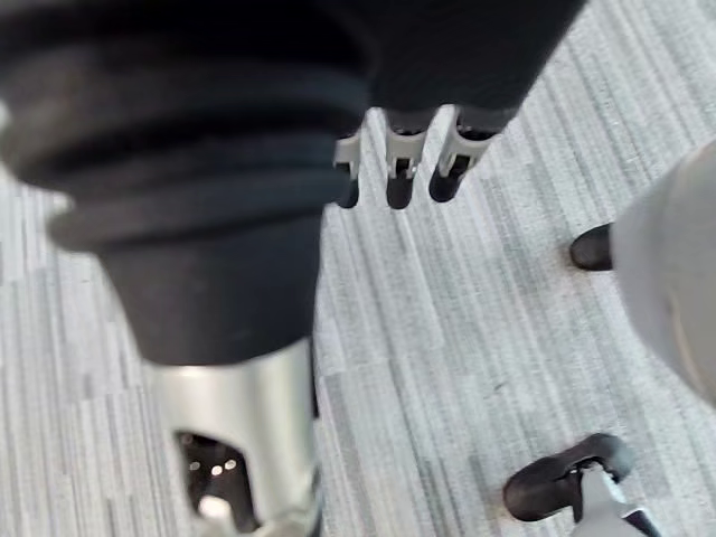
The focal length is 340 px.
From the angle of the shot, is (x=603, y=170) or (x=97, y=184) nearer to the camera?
(x=97, y=184)

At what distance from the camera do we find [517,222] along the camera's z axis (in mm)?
549

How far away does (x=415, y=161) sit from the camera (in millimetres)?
144

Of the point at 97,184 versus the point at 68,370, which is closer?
the point at 97,184

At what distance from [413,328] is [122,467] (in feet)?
2.33

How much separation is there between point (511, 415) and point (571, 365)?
0.376 feet

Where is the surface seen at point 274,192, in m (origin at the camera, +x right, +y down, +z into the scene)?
(-0.011, -0.013, 0.048)

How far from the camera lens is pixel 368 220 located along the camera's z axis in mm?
623

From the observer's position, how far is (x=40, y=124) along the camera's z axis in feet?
0.24

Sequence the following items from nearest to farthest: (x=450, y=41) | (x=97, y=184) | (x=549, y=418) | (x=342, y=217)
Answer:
(x=450, y=41) < (x=97, y=184) < (x=549, y=418) < (x=342, y=217)

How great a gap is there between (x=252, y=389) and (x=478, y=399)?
0.54 m

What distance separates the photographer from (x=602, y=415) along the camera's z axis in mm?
476

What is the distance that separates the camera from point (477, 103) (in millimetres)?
62

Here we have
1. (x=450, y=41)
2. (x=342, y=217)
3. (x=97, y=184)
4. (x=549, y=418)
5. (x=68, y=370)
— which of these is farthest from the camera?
(x=68, y=370)

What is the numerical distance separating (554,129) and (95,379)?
1.09 m

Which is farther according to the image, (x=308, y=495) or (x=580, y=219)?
(x=580, y=219)

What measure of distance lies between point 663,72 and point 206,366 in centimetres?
76.7

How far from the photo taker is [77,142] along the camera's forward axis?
0.06 metres

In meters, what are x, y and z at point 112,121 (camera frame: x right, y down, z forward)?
(-0.049, -0.033, 0.070)

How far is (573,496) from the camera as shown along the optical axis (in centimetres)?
43.8

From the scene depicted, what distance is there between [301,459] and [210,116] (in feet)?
0.18

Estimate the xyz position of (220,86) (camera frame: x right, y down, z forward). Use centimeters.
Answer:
(-1.6, -2.5, 4.3)

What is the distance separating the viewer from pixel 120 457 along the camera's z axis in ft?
2.43
